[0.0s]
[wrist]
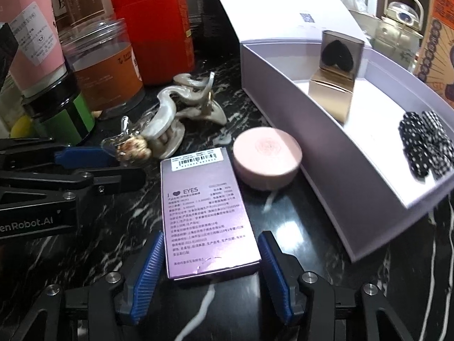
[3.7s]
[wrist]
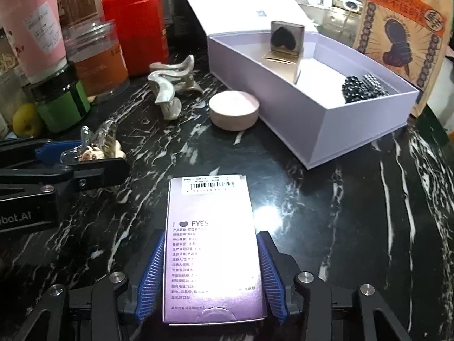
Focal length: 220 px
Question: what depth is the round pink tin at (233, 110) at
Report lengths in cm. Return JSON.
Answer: {"result_cm": 19.4}

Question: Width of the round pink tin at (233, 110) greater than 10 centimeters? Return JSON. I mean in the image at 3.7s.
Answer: {"result": false}

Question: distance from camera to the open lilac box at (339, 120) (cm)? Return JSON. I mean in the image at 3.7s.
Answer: {"result_cm": 14.1}

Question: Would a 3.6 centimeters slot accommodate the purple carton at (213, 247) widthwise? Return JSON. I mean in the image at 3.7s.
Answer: {"result": false}

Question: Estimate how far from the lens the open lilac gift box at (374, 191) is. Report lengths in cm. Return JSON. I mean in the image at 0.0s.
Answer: {"result_cm": 8.5}

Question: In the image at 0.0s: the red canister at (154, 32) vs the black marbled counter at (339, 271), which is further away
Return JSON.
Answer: {"result": "red canister"}

